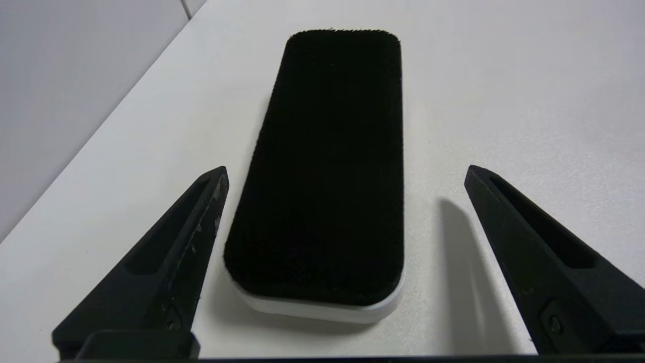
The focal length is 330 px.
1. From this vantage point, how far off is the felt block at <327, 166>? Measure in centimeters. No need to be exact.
About 11 centimeters
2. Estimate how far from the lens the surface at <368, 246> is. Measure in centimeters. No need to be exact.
About 10 centimeters
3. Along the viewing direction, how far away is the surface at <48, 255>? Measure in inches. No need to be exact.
About 5 inches
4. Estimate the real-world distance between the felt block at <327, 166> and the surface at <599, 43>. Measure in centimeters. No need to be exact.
About 18 centimeters
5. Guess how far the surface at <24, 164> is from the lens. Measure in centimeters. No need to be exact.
About 14 centimeters
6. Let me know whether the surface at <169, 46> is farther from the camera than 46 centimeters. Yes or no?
No
